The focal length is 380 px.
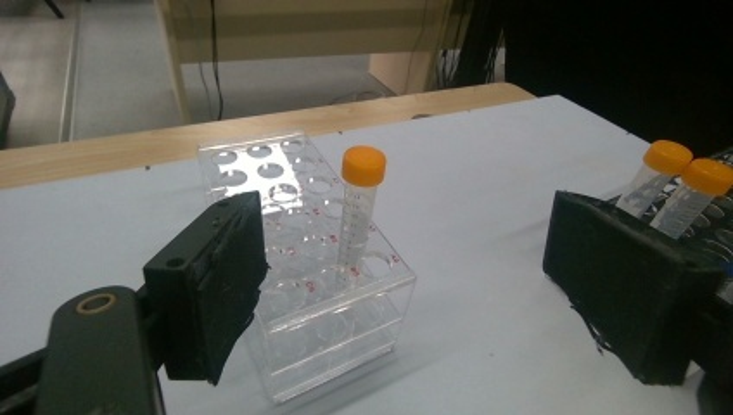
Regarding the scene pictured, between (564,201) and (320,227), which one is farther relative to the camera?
(320,227)

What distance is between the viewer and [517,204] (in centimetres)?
37.0

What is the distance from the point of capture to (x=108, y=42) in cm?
229.6

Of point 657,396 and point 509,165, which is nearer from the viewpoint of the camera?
point 657,396

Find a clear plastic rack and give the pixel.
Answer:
[303,260]

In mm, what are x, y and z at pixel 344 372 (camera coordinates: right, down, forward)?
(-13, 98, 222)

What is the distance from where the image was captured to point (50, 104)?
5.505 ft

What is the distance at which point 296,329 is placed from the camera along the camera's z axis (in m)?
0.181

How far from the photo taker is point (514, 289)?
287 mm

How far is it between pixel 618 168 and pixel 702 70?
0.710 metres

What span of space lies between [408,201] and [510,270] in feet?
0.353

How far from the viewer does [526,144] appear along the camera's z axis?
1.530 feet

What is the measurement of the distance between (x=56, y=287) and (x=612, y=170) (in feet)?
1.774

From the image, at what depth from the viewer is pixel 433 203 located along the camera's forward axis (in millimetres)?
355

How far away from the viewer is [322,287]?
0.592 feet

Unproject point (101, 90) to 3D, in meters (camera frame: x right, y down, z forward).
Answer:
(-1.301, -0.574, 1.828)

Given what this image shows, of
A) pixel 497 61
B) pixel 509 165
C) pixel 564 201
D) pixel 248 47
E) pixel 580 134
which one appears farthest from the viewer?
pixel 497 61

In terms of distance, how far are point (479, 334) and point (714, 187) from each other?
0.155 meters
